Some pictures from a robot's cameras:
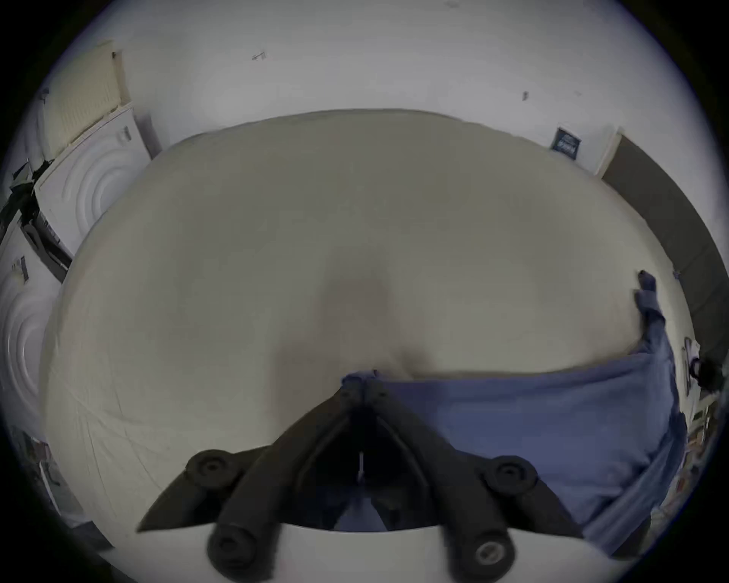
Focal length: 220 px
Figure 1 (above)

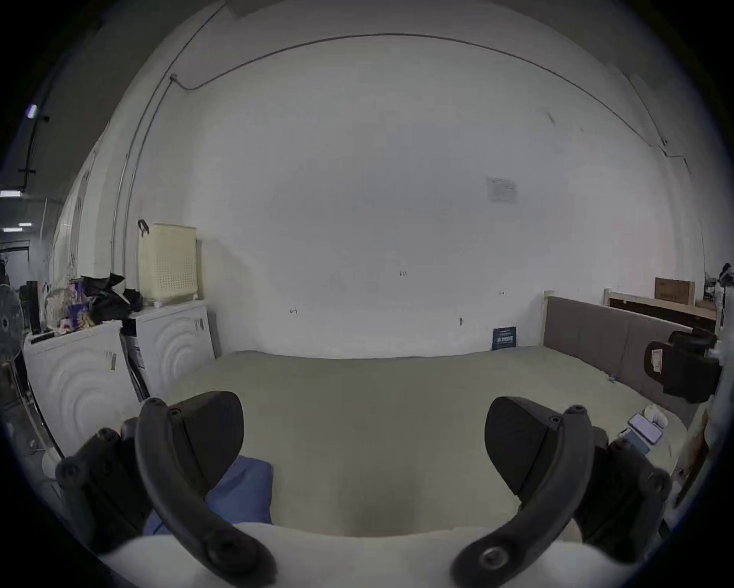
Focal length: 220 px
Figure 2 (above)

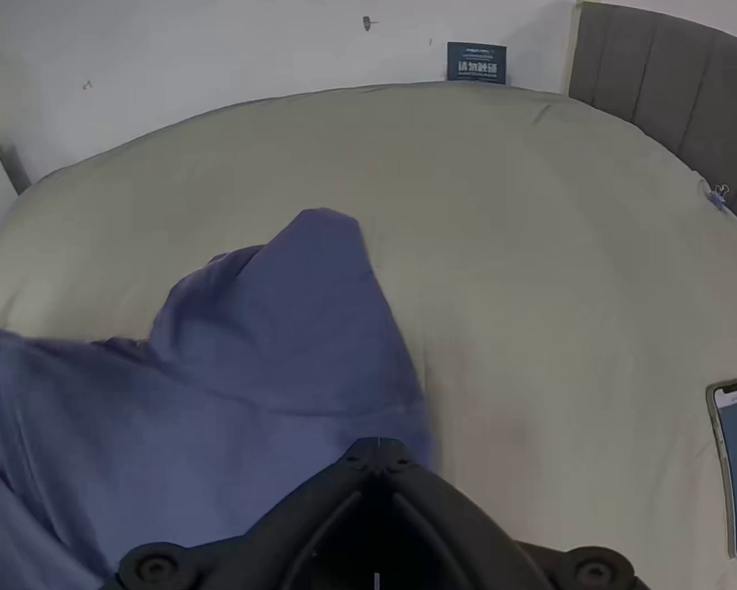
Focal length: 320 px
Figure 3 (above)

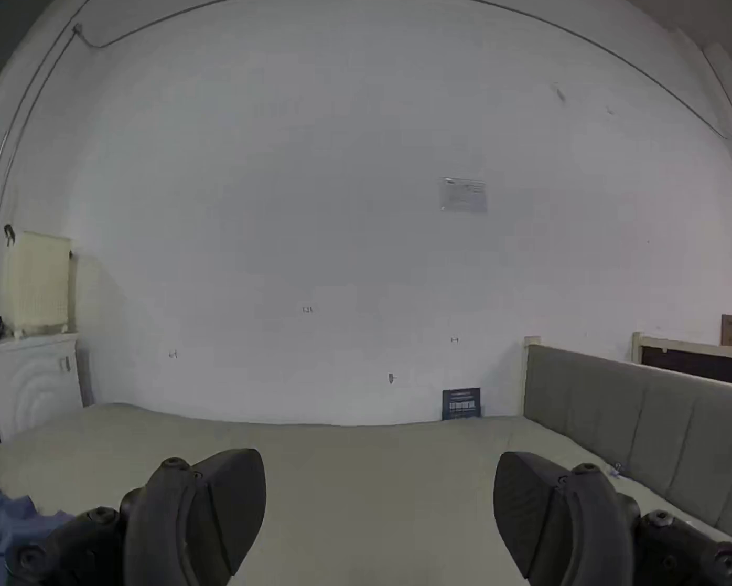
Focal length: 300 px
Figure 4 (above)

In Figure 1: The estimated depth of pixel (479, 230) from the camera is 20.1 cm.
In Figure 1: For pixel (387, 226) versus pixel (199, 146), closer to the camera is pixel (387, 226).
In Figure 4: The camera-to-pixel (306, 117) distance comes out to 122.3 cm.
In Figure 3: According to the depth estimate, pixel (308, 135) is 48.8 cm from the camera.
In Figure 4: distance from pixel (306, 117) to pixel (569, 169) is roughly 134.2 cm
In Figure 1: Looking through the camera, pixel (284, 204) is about 22.0 cm away.
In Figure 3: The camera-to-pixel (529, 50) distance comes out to 66.2 cm.
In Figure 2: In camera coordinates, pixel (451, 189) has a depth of 109.0 cm.
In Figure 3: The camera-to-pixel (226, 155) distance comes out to 47.8 cm.
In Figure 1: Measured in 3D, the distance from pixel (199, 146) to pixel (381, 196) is 68.3 cm.
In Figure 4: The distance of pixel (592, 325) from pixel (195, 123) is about 224.3 cm.
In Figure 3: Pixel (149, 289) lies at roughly 27.3 cm from the camera.
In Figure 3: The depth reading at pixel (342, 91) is 72.1 cm.
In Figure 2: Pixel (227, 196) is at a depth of 117.7 cm.
